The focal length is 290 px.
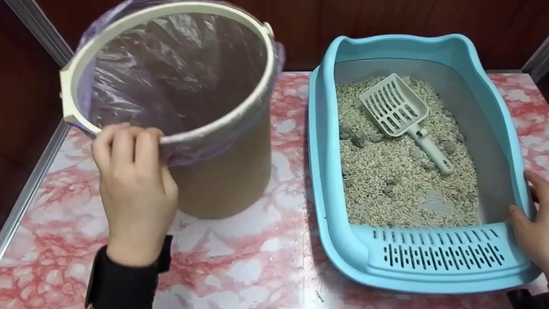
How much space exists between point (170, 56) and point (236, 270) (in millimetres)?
367

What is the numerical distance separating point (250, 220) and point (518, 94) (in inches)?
27.13

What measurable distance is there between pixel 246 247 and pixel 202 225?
0.308ft

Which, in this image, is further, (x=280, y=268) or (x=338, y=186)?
(x=280, y=268)

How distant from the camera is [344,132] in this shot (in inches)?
23.67

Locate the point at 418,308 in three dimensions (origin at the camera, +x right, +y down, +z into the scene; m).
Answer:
(0.226, 0.242, 0.457)

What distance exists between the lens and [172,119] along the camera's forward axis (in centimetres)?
50.5

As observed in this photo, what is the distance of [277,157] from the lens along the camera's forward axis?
24.13 inches

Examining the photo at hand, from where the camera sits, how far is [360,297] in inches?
18.43

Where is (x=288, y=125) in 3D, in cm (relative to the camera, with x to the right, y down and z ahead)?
(3.1, -6.6, 66.4)

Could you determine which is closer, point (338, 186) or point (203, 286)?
point (338, 186)

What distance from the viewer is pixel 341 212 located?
0.428 meters

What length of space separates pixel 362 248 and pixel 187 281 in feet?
0.969

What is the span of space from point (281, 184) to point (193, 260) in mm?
211

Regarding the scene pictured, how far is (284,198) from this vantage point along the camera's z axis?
22.28 inches

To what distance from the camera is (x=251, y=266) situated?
502 millimetres

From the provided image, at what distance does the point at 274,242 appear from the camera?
0.522 m

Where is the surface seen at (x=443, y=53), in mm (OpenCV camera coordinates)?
(348, -206, 594)

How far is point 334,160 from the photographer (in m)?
0.451

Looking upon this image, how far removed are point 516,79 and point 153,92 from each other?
0.825 metres
